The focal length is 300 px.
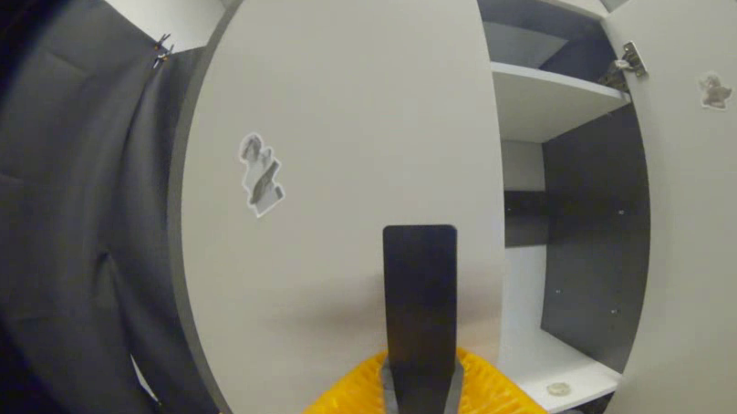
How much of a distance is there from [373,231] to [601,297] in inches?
15.22

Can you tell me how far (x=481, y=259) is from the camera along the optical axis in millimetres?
209

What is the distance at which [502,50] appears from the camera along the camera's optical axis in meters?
0.434

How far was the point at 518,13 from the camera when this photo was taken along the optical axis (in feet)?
0.998

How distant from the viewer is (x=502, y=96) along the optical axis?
32.6cm

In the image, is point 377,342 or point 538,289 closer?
point 377,342

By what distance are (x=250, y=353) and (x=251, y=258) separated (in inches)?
3.91

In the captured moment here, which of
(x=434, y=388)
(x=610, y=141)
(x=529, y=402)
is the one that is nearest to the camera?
(x=529, y=402)

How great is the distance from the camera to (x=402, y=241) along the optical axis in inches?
5.29

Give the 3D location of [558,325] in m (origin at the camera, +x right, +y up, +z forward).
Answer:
(0.358, -0.263, 0.432)

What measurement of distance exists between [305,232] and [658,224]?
382 millimetres

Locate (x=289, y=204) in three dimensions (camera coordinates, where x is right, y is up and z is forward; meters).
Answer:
(-0.061, 0.002, 0.219)

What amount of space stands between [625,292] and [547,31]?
1.579 feet

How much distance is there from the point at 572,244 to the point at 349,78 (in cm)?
46.2

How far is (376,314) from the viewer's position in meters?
0.211

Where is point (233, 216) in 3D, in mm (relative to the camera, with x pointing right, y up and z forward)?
(-111, -8, 220)

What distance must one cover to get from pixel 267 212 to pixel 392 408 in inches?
7.05

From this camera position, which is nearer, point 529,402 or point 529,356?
point 529,402

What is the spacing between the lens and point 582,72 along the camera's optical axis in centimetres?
33.6

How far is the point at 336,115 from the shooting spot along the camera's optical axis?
22.4cm

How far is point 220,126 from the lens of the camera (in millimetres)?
228

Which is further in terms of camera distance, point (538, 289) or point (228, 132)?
point (538, 289)

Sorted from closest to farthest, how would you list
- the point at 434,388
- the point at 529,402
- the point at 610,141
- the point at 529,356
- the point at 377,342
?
the point at 529,402, the point at 434,388, the point at 377,342, the point at 610,141, the point at 529,356
